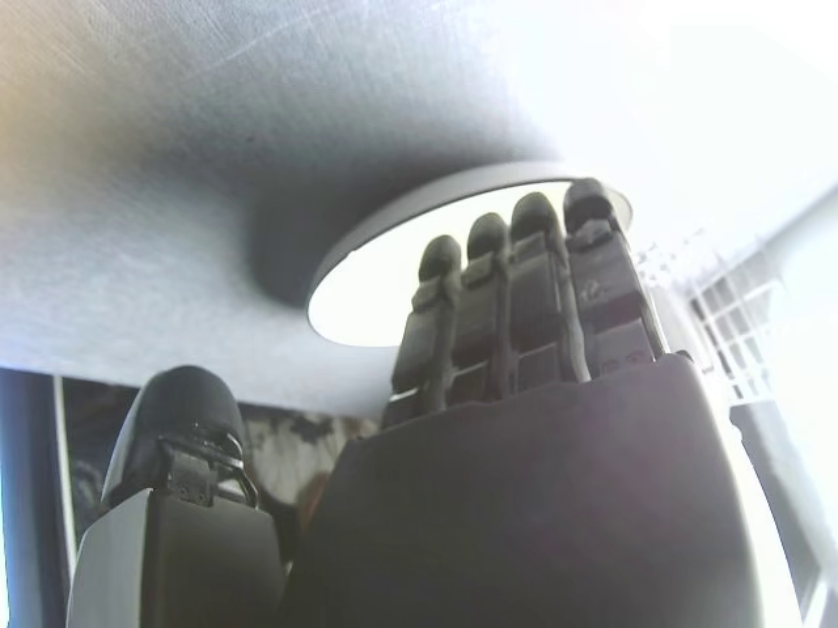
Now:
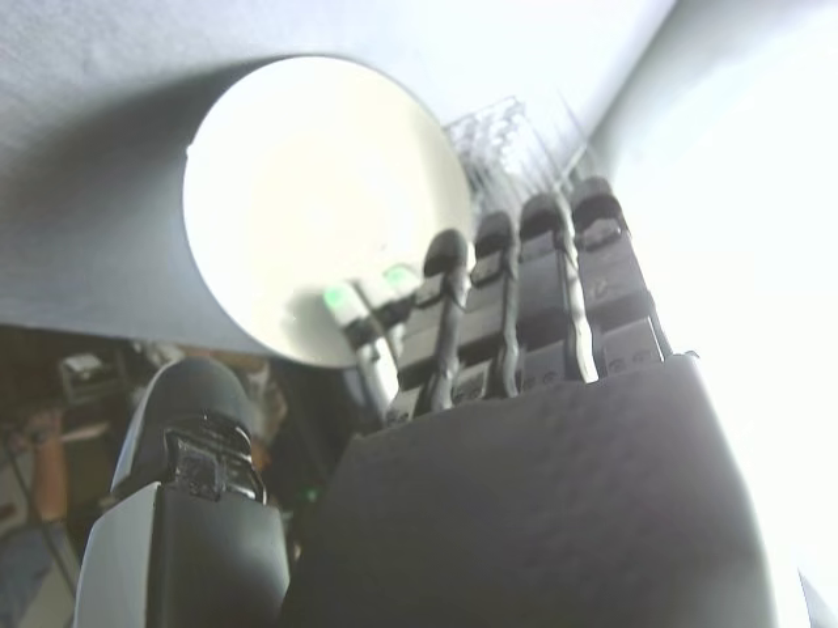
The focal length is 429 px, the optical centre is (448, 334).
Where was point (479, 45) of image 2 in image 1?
[694, 182]
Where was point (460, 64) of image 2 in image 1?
[667, 198]
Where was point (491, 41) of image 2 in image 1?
[707, 178]
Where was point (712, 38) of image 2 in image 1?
out of view
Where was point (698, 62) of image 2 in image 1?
out of view
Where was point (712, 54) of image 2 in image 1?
out of view
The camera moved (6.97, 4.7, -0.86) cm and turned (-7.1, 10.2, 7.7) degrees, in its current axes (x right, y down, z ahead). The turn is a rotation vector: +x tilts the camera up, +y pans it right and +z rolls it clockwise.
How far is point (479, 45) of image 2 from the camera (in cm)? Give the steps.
Same point in image 1: (694, 182)
Lens distortion: small
Without the rotation = (694, 182) rotated by (7.1, -10.2, -7.7) degrees = (587, 107)
Parallax in x = 587 - 479 = 108 px
Pixels from centre = 587 - 448 = 139 px
Depth = (focal length · move right - pixels from centre · move ahead) / parallax = (429 · 6.97 - 139 · (-0.86)) / 108 = (2990.13 - (-119.54)) / 108 = 3109.67 / 108 = 28.8 cm
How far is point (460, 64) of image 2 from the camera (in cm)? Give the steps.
Same point in image 1: (667, 198)
Lens distortion: small
Without the rotation = (667, 198) rotated by (7.1, -10.2, -7.7) degrees = (564, 125)
Parallax in x = 564 - 460 = 104 px
Pixels from centre = 564 - 448 = 116 px
Depth = (focal length · move right - pixels from centre · move ahead) / parallax = (429 · 6.97 - 116 · (-0.86)) / 104 = (2990.13 - (-99.76)) / 104 = 3089.89 / 104 = 29.7 cm
